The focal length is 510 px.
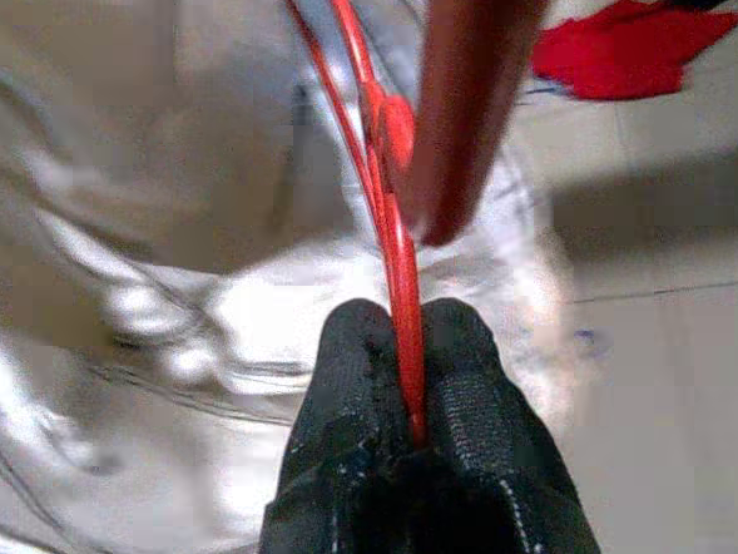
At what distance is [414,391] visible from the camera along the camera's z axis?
0.07 m

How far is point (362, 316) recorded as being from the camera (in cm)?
8.1

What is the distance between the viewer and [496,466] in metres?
0.06

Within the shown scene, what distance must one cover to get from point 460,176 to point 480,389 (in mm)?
29

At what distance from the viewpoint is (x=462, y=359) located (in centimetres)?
7.1

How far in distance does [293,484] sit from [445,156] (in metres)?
0.04

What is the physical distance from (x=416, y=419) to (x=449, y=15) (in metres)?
0.05

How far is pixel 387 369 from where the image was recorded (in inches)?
2.85

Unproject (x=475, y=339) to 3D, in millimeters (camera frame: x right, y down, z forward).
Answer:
(16, 9, 75)

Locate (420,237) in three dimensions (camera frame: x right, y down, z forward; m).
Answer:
(0.006, -0.005, 0.061)

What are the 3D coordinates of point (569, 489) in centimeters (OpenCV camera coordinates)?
(2.5, 2.6, 6.2)

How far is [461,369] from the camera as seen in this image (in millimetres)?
70

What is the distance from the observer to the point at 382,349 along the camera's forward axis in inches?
2.96

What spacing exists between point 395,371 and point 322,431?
15 millimetres

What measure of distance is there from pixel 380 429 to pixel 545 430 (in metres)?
0.02

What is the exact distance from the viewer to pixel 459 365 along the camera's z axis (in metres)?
0.07

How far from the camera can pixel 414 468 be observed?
0.06 meters
